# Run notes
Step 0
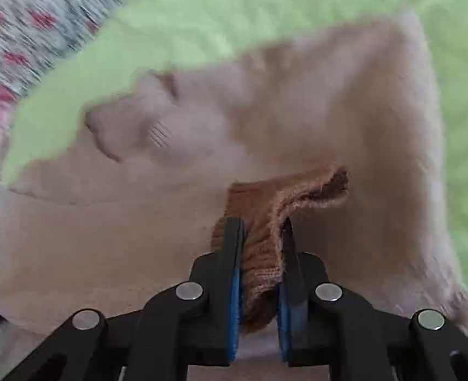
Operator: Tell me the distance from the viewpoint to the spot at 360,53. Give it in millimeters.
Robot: 164
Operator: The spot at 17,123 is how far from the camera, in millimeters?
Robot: 553
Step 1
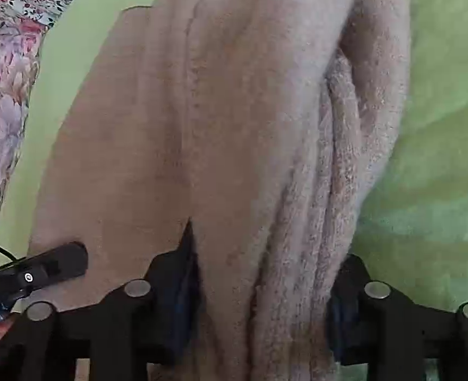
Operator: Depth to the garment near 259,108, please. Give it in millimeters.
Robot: 93
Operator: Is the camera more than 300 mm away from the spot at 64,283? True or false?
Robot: False
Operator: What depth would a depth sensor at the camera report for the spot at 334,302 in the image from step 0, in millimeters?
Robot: 76
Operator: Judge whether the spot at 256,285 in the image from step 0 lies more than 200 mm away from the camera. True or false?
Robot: False
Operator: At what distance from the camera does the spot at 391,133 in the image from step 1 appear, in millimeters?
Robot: 101
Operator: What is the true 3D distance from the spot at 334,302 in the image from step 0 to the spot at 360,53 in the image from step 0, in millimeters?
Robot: 142
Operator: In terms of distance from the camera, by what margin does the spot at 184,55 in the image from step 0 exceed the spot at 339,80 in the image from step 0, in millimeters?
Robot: 134
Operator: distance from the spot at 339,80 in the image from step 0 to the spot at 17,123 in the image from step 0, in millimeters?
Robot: 624
